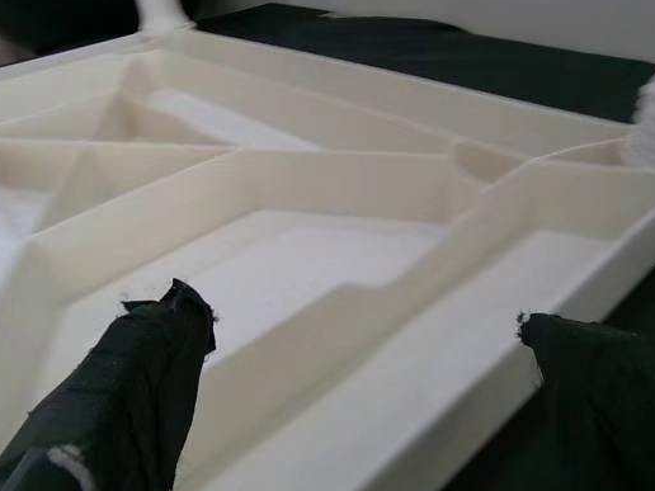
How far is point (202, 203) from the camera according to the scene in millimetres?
249

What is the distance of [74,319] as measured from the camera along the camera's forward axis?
21.5cm

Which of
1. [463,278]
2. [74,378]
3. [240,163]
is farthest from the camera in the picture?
[240,163]

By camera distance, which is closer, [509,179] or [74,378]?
[74,378]

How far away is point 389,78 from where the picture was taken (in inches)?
11.95

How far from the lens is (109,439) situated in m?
0.061

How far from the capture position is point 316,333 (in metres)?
0.163

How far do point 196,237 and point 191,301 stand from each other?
160mm

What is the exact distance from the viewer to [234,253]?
0.235m

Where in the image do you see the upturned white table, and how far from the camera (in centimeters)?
(311, 206), 25.3 centimeters

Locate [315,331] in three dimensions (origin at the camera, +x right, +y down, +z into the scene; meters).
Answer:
(-0.004, 0.027, 0.162)

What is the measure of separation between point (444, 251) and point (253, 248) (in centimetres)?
9.1

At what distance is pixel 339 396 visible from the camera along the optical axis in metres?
0.159

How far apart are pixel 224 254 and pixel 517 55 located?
346 millimetres

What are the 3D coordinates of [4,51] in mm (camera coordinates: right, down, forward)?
(-454, -273, 741)

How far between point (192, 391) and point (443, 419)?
0.209ft

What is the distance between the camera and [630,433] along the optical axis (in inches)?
2.75

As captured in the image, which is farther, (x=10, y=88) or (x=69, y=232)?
(x=10, y=88)
